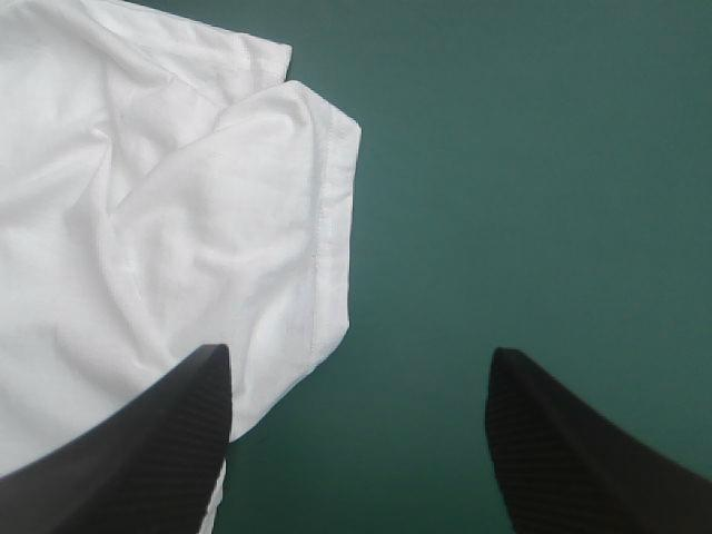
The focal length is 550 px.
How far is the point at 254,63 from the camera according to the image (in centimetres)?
31.3

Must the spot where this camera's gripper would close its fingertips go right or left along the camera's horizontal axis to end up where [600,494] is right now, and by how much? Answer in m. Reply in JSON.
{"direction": "right", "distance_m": 0.031}

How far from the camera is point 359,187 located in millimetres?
317

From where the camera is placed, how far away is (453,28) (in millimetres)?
331

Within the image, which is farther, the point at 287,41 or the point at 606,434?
the point at 287,41

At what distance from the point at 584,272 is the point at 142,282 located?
0.831 feet

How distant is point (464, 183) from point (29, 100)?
0.243 metres

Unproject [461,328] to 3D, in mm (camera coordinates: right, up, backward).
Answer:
(62, -51, -319)

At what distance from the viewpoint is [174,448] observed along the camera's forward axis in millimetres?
88

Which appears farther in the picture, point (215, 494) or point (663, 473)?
point (215, 494)

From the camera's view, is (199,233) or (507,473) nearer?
(507,473)

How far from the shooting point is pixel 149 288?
295mm

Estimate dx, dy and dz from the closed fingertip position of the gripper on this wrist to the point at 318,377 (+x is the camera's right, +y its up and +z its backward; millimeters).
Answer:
(-21, -44, -184)

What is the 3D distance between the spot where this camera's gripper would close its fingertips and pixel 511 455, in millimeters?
34

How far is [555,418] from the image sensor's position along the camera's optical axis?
0.089 m

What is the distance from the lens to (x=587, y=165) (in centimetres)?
33.6

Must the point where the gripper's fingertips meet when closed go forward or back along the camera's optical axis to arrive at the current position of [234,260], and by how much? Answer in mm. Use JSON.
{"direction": "forward", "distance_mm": 178}

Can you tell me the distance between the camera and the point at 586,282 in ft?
1.085

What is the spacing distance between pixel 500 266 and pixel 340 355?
107mm

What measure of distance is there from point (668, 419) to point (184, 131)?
0.327 m

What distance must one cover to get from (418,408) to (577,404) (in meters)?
0.228

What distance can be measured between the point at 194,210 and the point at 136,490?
0.239 m

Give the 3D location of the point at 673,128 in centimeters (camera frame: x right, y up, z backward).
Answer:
(19.7, 7.0, -34.3)

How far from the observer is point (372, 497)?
0.306 m

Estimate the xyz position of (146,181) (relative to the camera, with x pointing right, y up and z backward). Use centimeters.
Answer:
(-11.3, 3.2, -29.8)

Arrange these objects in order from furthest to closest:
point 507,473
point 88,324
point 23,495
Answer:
point 88,324
point 507,473
point 23,495

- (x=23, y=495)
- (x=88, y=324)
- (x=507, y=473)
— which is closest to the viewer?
(x=23, y=495)
